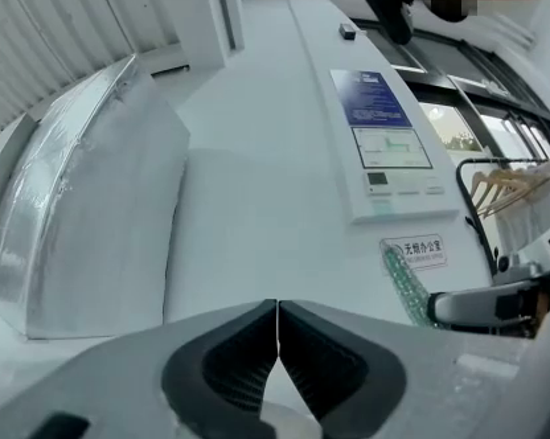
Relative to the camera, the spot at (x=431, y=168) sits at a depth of 25 inches.
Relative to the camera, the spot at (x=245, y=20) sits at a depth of 56 inches.
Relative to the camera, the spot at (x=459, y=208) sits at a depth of 22 inches.
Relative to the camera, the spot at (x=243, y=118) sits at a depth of 32 inches.
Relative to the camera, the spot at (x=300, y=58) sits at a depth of 40 inches.
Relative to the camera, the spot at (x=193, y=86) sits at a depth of 38 inches.
